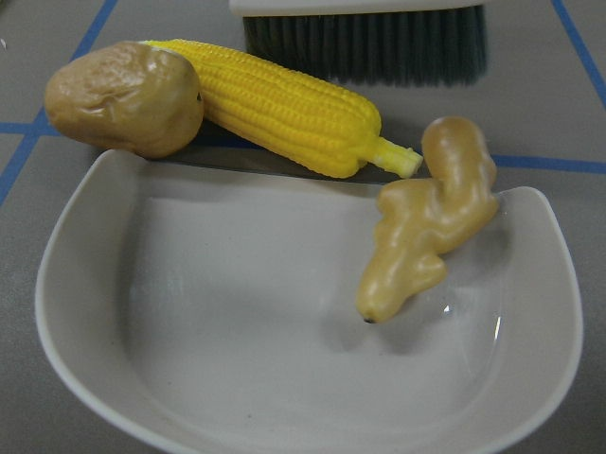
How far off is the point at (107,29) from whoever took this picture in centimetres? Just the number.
35.4
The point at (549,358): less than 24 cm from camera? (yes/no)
yes
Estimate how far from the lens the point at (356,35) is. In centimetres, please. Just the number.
25.3
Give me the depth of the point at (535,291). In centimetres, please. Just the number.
20.4
